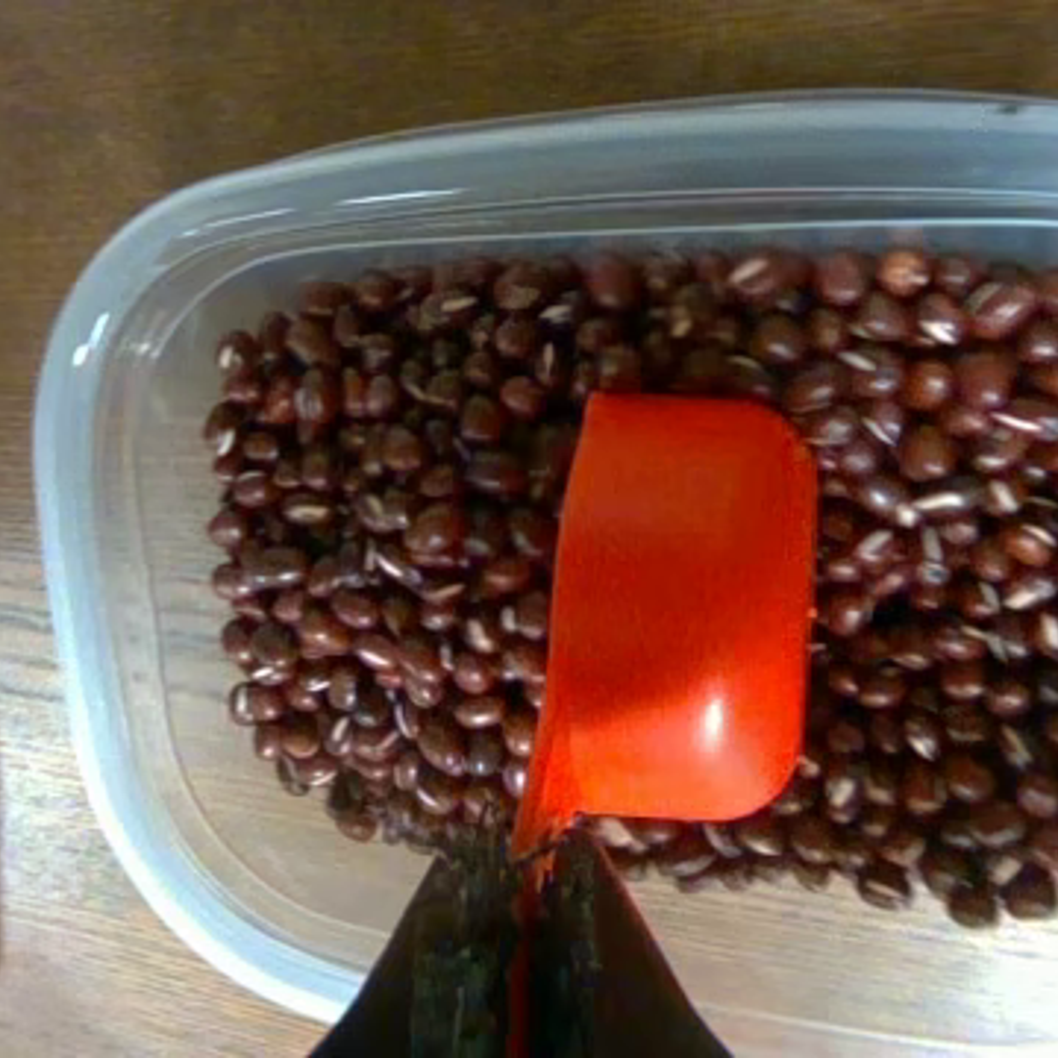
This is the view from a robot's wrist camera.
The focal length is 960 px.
(1) How wide is the scoop from the gripper's point of view?
Solution: 3.0 cm.
(2) Please estimate the real-world length of the scoop, taking its longest visible dimension.
Solution: 5.0 cm.
(3) how far away is the scoop from the camera in this shot
Solution: 10.5 cm.
